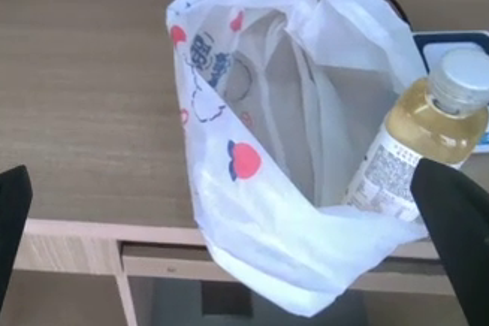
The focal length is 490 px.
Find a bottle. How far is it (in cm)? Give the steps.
Position in the image: (437, 118)
Opposite edges: (391, 109), (461, 162)
Span in the image = sqrt((461 - 391)**2 + (162 - 109)**2) = 88 px
True span ~ 5.7 cm
Distance = focal length * true span / span in the image = 490 * 5.7 / 88 = 31.7 cm
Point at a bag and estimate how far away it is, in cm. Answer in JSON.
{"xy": [298, 63], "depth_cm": 53.3}
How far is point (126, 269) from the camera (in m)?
0.551
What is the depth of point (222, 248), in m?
0.379
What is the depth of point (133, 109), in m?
0.507
